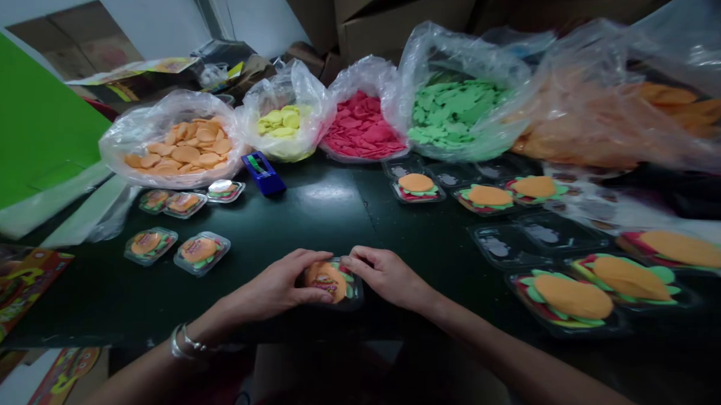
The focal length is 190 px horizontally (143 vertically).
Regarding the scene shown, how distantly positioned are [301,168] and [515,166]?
0.482 meters

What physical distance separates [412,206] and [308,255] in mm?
256

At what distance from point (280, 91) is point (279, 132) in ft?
0.636

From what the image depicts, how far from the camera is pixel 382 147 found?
0.524m

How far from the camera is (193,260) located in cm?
24.4

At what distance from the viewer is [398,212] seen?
414mm

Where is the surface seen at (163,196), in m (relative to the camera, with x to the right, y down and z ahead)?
(-0.465, -0.021, 0.327)

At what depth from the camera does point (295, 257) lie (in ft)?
0.774

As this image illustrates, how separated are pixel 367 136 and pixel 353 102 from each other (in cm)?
21.8

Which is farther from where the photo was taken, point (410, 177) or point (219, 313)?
point (410, 177)

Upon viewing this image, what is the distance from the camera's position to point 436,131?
53.0 centimetres

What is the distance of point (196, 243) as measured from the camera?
25.2 centimetres

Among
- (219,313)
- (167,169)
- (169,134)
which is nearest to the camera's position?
(219,313)

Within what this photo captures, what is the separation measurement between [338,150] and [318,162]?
0.073 meters

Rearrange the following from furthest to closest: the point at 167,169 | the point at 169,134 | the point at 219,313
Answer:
the point at 169,134 > the point at 167,169 > the point at 219,313

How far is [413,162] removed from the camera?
0.502m

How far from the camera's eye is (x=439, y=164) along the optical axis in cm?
50.6

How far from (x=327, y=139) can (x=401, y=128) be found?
0.610 feet

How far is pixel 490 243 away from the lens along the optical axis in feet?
1.262

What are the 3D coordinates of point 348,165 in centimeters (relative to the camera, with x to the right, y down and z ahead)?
(-3.4, -12.8, 50.9)

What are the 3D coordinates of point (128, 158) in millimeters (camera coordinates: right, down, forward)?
(-626, -168, 340)

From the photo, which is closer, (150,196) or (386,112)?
(150,196)
